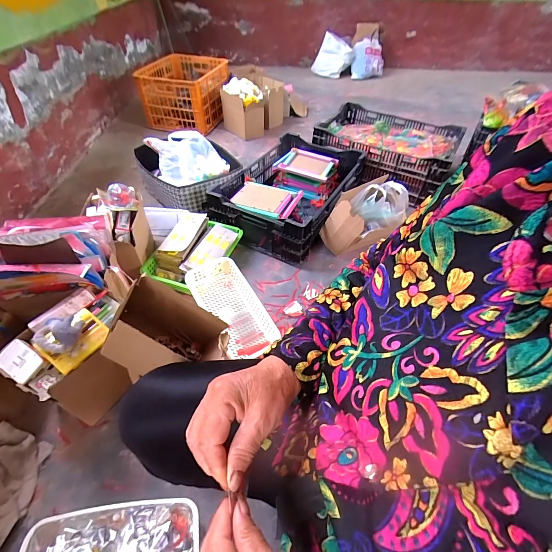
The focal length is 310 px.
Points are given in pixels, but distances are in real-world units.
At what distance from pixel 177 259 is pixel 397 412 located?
90.1cm

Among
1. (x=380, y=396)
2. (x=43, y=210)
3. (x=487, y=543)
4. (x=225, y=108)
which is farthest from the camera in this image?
(x=225, y=108)

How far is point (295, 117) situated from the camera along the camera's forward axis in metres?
2.109

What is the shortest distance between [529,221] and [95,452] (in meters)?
0.895

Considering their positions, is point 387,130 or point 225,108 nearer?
point 387,130

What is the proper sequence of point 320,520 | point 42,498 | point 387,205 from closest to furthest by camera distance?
point 320,520
point 42,498
point 387,205

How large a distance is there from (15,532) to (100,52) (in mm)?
2545

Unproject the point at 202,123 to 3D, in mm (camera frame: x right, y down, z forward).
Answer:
(-459, -952, 1922)

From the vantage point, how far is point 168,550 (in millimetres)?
527

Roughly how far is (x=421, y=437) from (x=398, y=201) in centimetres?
93.3

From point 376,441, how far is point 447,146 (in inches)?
61.39

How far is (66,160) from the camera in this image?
63.82 inches

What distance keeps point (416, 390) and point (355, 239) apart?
0.884 m

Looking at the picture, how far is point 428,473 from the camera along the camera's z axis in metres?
0.166

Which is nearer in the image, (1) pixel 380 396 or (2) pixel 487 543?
(2) pixel 487 543

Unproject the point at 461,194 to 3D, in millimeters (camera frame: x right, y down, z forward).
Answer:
(130, -57, 216)

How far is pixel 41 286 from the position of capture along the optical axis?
0.708 m

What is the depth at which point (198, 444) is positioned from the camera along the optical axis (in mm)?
255

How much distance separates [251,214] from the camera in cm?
107.6

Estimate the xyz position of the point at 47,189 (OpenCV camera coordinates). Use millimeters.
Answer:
(-1072, -404, 1443)

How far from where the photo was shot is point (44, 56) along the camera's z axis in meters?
1.461

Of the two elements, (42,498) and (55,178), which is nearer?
(42,498)

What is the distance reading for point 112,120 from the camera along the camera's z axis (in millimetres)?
2142
